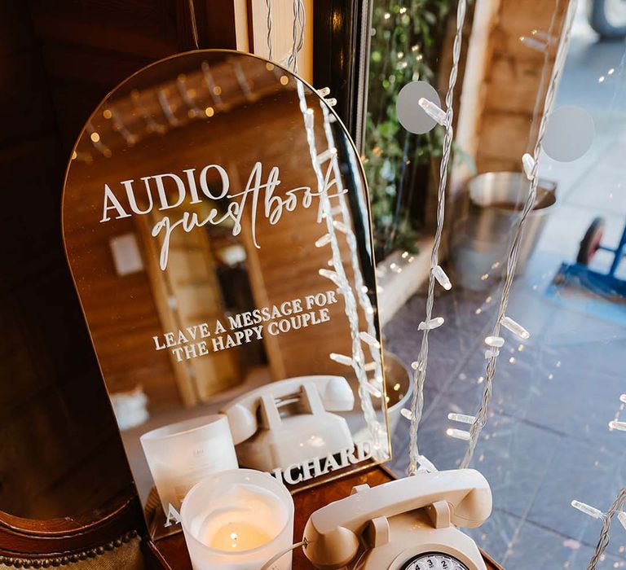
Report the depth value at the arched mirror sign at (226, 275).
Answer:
978 millimetres.
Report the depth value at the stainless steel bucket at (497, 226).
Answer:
2319 millimetres.
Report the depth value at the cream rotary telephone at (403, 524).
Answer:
943 millimetres.
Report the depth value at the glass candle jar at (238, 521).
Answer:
977 millimetres.
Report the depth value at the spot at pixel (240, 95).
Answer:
937 millimetres.
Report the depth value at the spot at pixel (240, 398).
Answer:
1021 millimetres.
